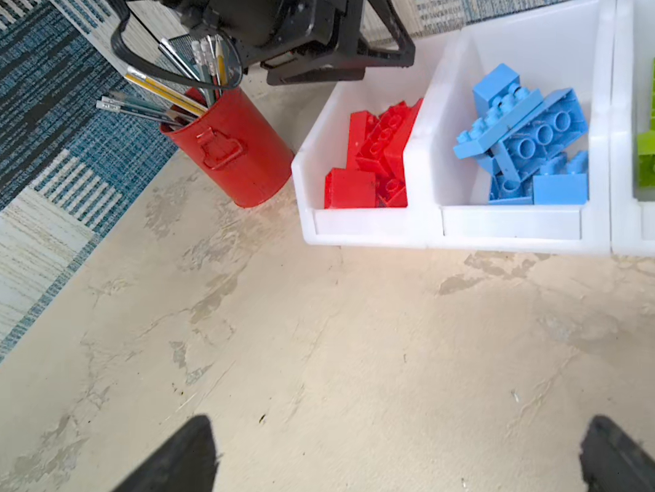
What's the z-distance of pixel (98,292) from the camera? 23.4 in
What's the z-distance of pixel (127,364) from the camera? 18.4 in
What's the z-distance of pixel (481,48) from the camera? 12.7 in
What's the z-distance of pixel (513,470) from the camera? 8.6 in
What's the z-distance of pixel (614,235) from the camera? 8.2 in
